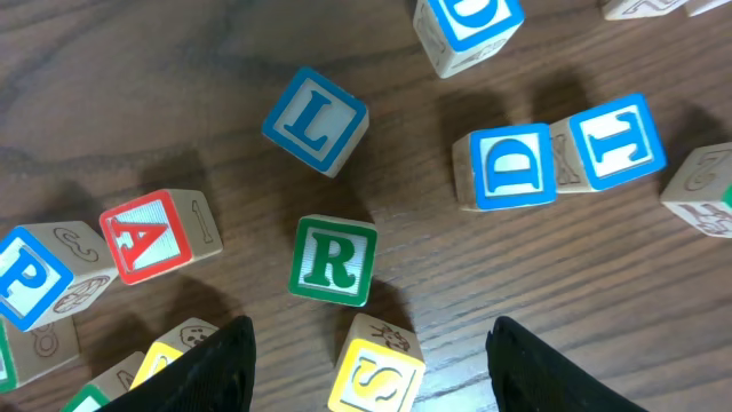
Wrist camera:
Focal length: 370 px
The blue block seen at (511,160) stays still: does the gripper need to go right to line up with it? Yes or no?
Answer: yes
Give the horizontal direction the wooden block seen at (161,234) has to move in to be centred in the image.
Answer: right
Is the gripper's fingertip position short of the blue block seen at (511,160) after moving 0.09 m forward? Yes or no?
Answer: no
